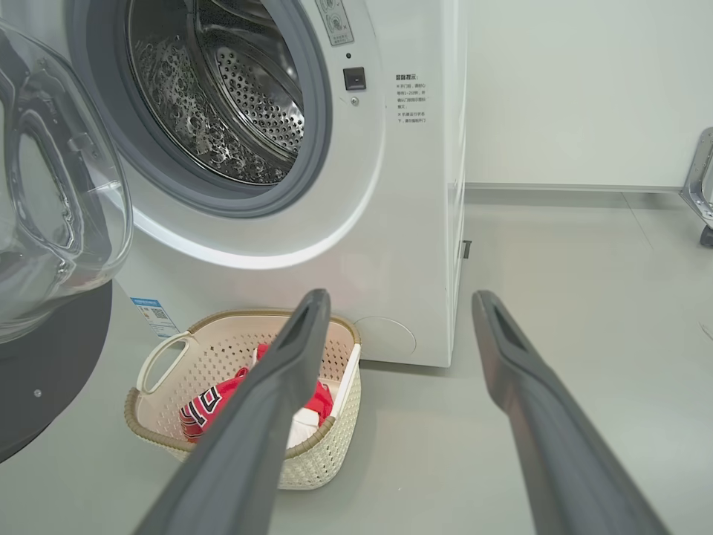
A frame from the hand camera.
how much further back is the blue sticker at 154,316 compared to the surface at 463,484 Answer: Approximately 8.2in
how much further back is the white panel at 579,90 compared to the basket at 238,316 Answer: Approximately 7.3in
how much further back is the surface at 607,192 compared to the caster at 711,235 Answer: Approximately 9.2in
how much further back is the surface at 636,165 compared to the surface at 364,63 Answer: Approximately 18.3in
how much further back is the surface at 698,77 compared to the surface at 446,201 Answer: Approximately 11.1in
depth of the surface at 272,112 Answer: Approximately 27.1in
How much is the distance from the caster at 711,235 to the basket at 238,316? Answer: Approximately 36.6in
